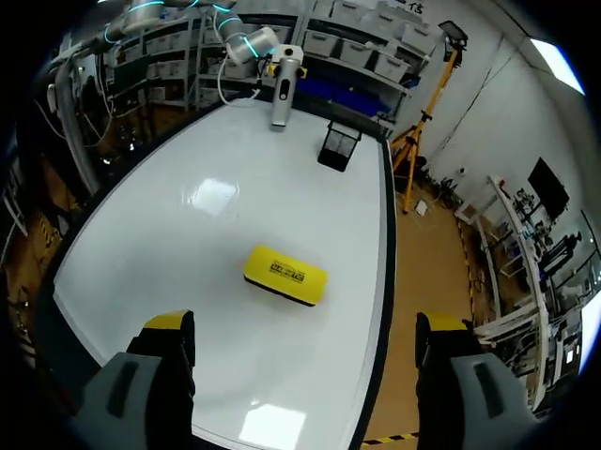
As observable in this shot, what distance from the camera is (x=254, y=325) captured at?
228 mm

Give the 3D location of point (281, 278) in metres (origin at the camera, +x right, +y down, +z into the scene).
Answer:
(-0.031, 0.065, 0.251)

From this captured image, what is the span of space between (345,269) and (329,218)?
0.102 m

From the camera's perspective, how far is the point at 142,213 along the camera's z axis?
27.3cm

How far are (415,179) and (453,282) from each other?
1.353 m

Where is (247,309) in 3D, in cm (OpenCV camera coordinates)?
(-7.7, 10.6, 23.9)

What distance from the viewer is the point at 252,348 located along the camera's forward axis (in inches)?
8.29

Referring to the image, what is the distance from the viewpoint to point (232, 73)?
153.6cm

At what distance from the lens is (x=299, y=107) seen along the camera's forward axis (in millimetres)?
671

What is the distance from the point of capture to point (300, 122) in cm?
58.5

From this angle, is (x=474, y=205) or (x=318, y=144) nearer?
(x=318, y=144)

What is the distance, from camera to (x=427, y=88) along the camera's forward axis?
148.5cm

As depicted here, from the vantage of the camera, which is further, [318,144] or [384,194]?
[318,144]

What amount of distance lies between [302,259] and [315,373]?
172mm

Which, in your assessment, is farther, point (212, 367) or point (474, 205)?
point (474, 205)

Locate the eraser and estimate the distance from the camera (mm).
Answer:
[285, 274], 257 mm

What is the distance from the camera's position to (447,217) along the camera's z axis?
189.9 cm

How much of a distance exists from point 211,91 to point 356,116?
5.641 feet
